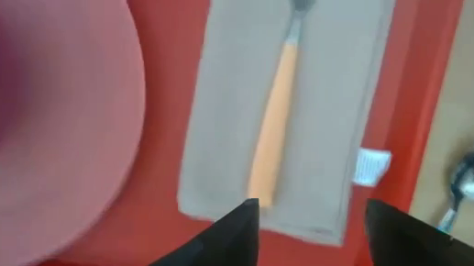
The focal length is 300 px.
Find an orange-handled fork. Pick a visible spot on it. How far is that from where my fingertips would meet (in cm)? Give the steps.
Where the fingertips would meet: at (307, 216), depth: about 10.9 cm
Orange-handled fork: at (276, 119), depth: about 20.5 cm
Ahead = object depth - fingertip depth = 20.5 - 10.9 = 9.6 cm
Right of the fingertips: about -1.2 cm
Down from the fingertips: about -5.0 cm
Straight-line distance = sqrt(ahead^2 + right^2 + down^2) = sqrt(9.6^2 + (-1.2)^2 + (-5.0)^2) = 10.9 cm
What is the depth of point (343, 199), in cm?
21.7
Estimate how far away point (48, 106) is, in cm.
19.0
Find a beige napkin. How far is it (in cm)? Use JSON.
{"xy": [336, 119], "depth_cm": 21.3}
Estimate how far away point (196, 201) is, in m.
0.201
